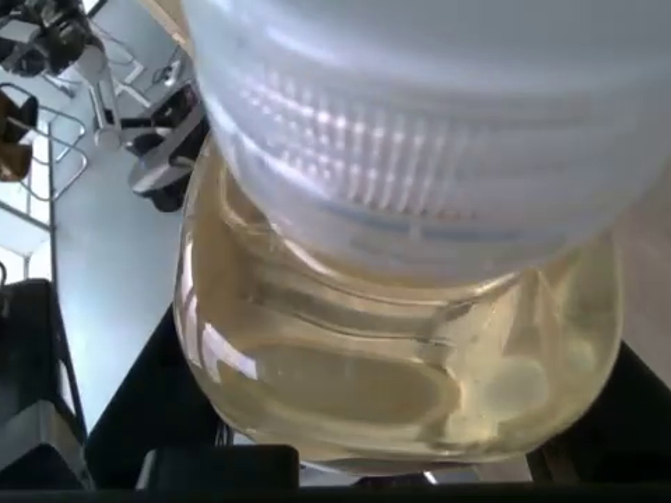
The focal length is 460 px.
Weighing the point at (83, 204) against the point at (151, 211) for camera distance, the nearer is the point at (151, 211).
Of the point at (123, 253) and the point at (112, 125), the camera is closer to the point at (112, 125).
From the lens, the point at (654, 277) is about 0.33 meters away.
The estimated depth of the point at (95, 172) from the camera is 3.00 meters.
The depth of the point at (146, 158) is 2.05 meters.
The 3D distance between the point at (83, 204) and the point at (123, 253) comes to 0.85 meters.
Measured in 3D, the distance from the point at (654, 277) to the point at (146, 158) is 2.09 meters.
